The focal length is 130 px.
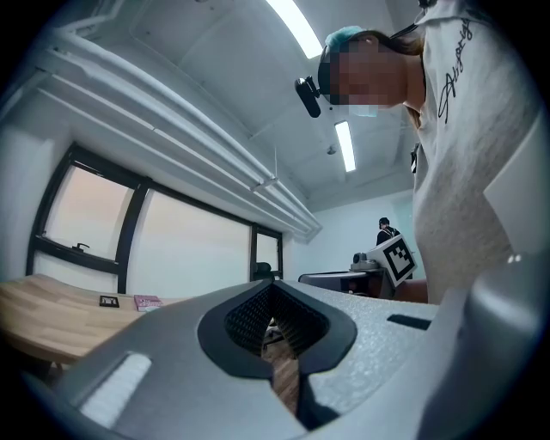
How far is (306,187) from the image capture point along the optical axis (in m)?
3.727

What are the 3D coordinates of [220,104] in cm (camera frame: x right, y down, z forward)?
(-77.7, -164.6, 148.7)

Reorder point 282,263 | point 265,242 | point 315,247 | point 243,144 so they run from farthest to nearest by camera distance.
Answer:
point 315,247 > point 282,263 > point 265,242 > point 243,144

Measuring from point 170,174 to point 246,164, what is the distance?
2.405 ft

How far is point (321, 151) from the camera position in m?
2.531

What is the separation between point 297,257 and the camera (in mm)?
2813

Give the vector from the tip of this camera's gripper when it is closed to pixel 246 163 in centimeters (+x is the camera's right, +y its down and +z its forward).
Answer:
(-27.4, -56.9, 110.9)

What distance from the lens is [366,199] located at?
2.877m

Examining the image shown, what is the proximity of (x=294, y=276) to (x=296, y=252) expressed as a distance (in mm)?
544

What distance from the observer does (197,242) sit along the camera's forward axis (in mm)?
1407

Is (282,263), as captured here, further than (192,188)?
Yes

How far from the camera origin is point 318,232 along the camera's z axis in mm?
3364

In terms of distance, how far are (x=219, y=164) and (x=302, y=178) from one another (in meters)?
2.552

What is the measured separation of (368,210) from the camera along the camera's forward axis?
2782 mm

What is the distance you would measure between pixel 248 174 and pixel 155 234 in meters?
1.180

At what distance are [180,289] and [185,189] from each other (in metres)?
1.078

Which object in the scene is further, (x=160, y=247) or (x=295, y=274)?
(x=295, y=274)

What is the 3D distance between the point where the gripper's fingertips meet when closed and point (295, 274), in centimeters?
273.5

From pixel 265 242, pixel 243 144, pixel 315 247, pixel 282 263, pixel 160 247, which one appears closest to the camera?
pixel 160 247

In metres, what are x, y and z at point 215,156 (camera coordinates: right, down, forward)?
(-0.545, -0.557, 1.105)

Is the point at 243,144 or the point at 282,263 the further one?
the point at 282,263

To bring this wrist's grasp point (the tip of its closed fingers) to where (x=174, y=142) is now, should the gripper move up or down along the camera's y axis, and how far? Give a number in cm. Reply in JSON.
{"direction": "up", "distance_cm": 72.5}

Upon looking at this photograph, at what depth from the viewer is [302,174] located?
3.213 metres

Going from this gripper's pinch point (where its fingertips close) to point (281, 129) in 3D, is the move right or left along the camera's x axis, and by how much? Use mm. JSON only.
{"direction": "right", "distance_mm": 142}

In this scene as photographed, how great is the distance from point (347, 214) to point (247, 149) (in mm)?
2777

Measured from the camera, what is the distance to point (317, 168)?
301.6 cm

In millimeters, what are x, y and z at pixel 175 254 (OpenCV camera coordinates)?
(-1039, 419, 1166)
